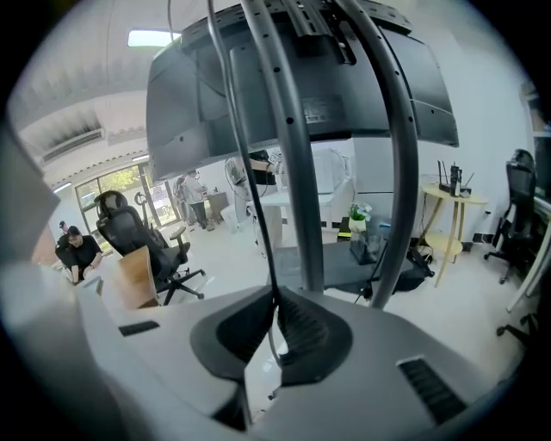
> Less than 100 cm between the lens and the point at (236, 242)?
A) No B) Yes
A) No
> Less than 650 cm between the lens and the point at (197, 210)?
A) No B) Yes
B) Yes
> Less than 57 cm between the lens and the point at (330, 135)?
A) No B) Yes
B) Yes
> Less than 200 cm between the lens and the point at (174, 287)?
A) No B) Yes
B) Yes
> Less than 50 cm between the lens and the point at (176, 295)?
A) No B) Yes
A) No
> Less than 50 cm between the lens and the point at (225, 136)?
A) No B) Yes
B) Yes
